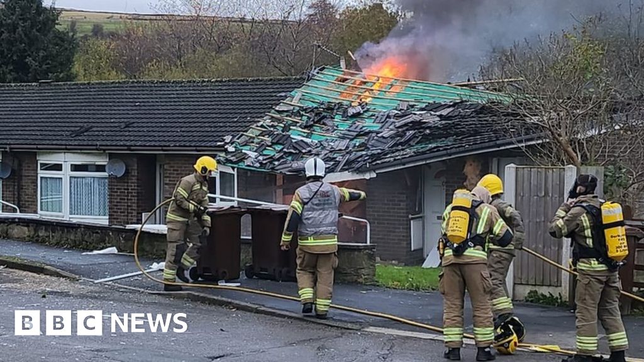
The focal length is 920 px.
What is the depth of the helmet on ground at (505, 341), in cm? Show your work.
Edges: (506, 324), (506, 354)
Real size ~ 28.7 cm
Size in pixels = 354 - 324 = 30 px
Distance from the camera = focal length * real size / size in pixels = 920 * 28.7 / 30 = 880.1 cm
